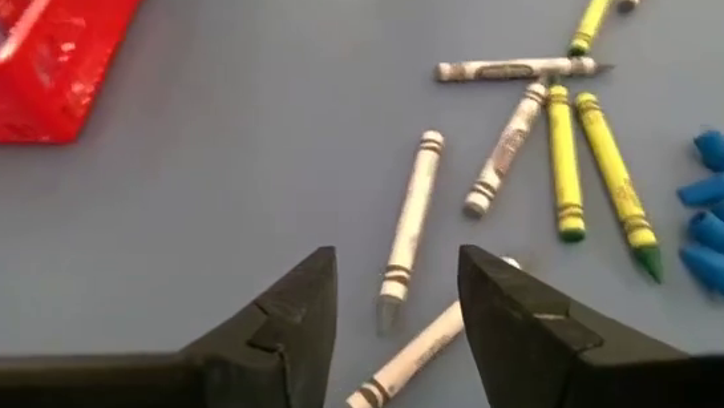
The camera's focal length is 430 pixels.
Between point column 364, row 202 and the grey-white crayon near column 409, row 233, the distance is 1.0 inches.
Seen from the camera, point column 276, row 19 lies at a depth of 9.4 inches.
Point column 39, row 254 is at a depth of 6.6 inches.
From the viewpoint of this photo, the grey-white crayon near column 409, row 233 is 6.5 inches away.
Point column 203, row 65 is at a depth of 8.7 inches.
